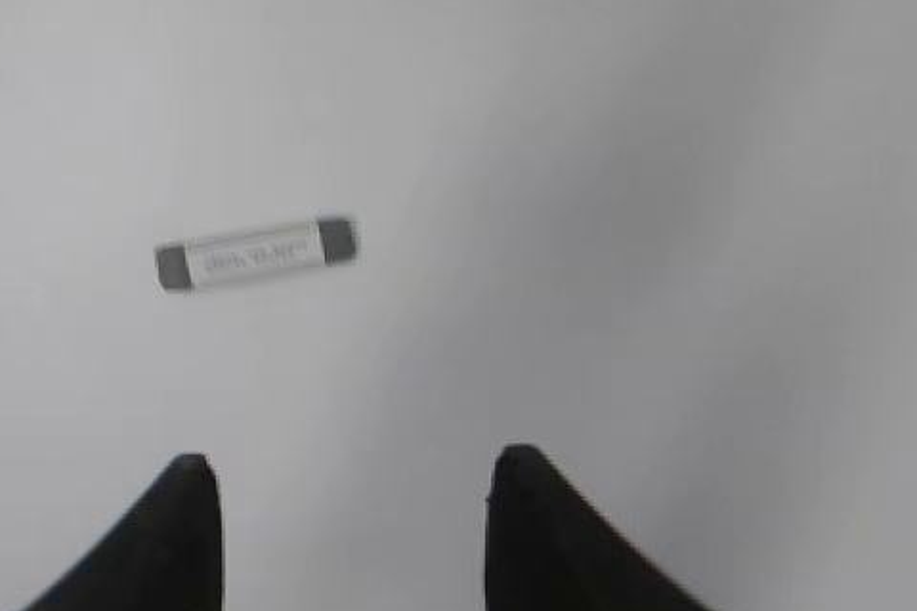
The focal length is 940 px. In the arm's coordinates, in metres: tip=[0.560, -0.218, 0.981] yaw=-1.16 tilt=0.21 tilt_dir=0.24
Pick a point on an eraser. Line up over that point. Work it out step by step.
Eraser: at (256, 256)
Spot straight below the gripper: (328, 270)
Offset right in the image ≈ -0.024 m
Offset up in the image ≈ 0.006 m
Image right, in the arm's axes = (cos(yaw), sin(yaw)) = (cos(-1.16), sin(-1.16)) = (0.399, -0.917)
Image up, in the arm's axes = (-sin(yaw), cos(yaw)) = (0.917, 0.399)
Move = offset right × image right + offset up × image up = -0.024 × (0.399, -0.917) + 0.006 × (0.917, 0.399) = (-0.004, 0.024) m
New position = tip + move = (0.560, -0.218) + (-0.004, 0.024) = (0.556, -0.194) m
Distance to move = √((-0.004)² + 0.024²) = 0.024 m
Lined up before the move (within 0.02 m)? 0.024 ≥ 0.02, so no
